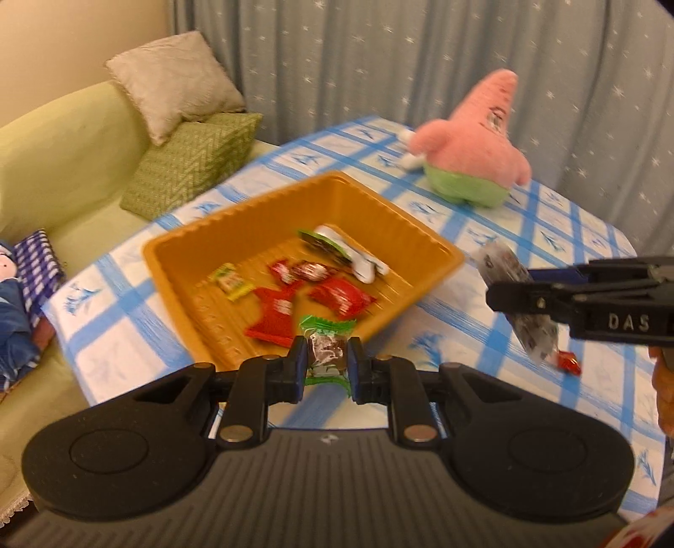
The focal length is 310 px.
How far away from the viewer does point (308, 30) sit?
781 mm

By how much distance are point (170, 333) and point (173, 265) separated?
0.073 m

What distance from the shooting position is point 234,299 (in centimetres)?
32.3

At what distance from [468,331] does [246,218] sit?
0.285 metres

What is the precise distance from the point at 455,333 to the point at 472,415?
28.3 cm

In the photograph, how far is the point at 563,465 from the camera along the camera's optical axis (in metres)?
0.040

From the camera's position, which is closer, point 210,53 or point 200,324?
point 200,324

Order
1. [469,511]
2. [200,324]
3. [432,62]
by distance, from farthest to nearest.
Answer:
[432,62] → [200,324] → [469,511]

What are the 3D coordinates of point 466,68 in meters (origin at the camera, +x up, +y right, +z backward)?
(0.514, 0.355, -0.638)

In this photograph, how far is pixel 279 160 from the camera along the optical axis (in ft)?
1.848

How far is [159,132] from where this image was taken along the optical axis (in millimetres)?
882

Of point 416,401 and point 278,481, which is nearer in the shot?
point 278,481

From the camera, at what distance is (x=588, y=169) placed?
1.946 ft

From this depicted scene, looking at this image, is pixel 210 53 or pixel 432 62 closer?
pixel 432 62

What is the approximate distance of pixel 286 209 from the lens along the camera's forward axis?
384 mm

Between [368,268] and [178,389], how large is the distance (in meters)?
0.281

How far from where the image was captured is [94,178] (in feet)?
2.892

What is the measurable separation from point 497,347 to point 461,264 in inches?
4.22

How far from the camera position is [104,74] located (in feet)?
2.858

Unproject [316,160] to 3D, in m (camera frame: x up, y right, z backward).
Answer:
(0.201, -0.025, -0.571)

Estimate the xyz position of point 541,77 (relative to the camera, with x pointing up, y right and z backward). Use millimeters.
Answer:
(445, 498, -513)

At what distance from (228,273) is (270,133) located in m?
1.005

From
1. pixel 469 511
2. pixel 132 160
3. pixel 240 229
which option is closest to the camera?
pixel 469 511
